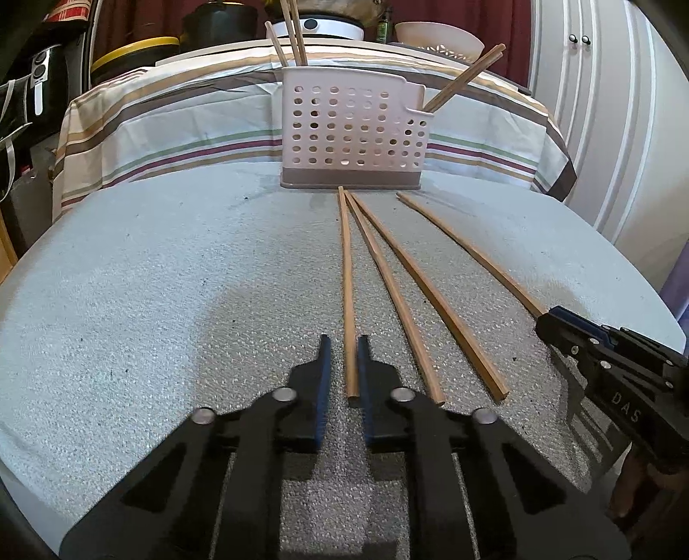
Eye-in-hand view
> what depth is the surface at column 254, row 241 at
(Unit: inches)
Close to 8.1 inches.
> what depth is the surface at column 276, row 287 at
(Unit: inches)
Close to 6.5 inches.
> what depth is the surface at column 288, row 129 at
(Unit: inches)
Close to 10.4 inches.
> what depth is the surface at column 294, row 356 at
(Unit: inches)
Close to 5.0 inches.
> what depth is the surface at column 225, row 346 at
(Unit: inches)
Close to 5.0 inches.
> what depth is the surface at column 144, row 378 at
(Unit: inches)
Close to 4.0 inches.
